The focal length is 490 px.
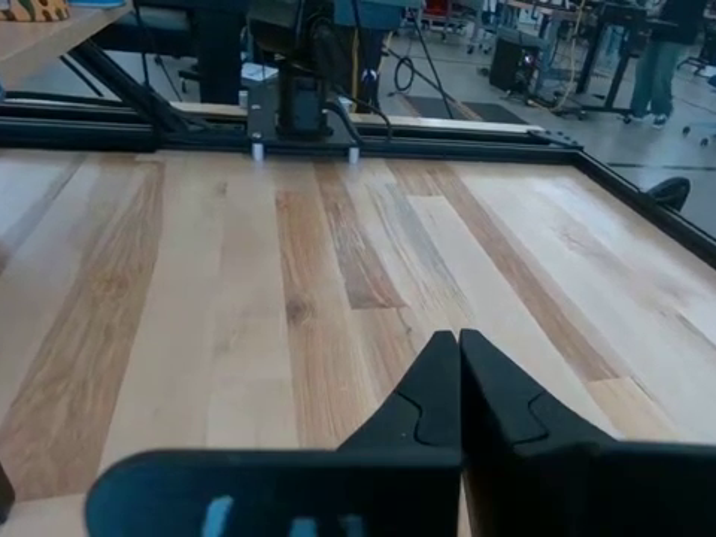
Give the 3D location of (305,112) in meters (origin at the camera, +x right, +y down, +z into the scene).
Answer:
(-0.057, -0.173, 0.546)

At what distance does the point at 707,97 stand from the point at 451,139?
557.5 cm

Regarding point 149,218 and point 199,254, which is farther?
point 149,218

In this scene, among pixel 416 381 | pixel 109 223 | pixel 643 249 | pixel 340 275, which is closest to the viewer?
pixel 416 381

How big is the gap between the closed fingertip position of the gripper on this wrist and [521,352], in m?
0.23

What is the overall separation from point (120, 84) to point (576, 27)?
4.72 m

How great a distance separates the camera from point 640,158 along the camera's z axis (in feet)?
11.05

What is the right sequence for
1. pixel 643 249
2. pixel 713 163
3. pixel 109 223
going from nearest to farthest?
1. pixel 109 223
2. pixel 643 249
3. pixel 713 163

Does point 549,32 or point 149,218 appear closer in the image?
point 149,218

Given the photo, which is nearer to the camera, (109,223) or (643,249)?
(109,223)

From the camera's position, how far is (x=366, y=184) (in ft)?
1.70

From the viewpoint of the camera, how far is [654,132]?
403.5cm

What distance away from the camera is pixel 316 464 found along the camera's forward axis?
3.5 centimetres

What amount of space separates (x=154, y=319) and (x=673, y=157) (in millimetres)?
4167

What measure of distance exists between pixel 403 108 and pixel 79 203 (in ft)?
11.04

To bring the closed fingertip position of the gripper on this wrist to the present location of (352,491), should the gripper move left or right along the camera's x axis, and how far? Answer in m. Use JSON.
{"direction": "left", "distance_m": 0.022}

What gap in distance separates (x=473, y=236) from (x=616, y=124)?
449.8 centimetres

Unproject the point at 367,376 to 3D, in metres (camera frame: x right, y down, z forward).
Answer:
(0.006, 0.064, 0.284)

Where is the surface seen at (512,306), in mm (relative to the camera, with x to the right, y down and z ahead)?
(117, 29, 354)

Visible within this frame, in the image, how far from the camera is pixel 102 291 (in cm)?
33.2

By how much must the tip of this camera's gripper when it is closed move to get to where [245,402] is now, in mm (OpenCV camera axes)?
(-81, 51, 155)

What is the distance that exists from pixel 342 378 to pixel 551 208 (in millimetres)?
348

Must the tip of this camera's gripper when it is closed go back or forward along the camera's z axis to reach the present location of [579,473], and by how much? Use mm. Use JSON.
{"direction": "back", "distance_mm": 65}

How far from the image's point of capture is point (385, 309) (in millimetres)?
341

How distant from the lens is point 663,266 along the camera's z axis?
42.9cm

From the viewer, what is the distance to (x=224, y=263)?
1.216ft

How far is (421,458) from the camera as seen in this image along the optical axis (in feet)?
0.11
